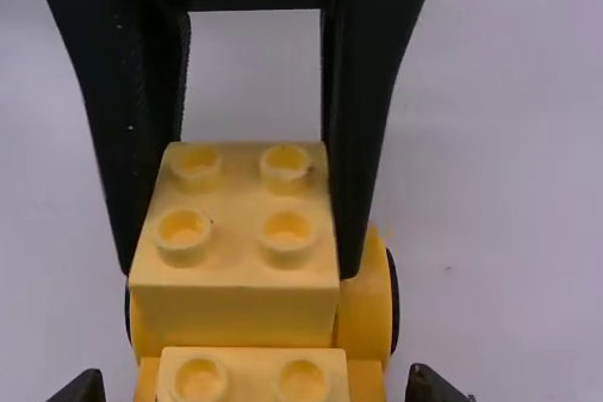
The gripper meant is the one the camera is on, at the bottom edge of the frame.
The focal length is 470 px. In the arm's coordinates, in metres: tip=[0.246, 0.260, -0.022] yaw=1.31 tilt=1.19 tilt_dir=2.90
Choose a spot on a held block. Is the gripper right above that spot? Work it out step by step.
Held block: at (235, 224)
Going straight down, the gripper lands at: (257, 395)
Error right in the image ≈ -0.002 m
Error up in the image ≈ 0.014 m
Image right, in the arm's axes = (cos(yaw), sin(yaw)) = (cos(1.31), sin(1.31)) = (0.258, 0.966)
Image up, in the arm's axes = (-sin(yaw), cos(yaw)) = (-0.966, 0.258)
Move = error right × image right + error up × image up = -0.002 × (0.258, 0.966) + 0.014 × (-0.966, 0.258) = (-0.014, 0.002) m
New position = tip + move = (0.246, 0.260) + (-0.014, 0.002) = (0.232, 0.262) m
Length of the move = √((-0.014)² + 0.002²) = 0.014 m
Lined up (within 0.02 m)? 0.014 < 0.02, so yes
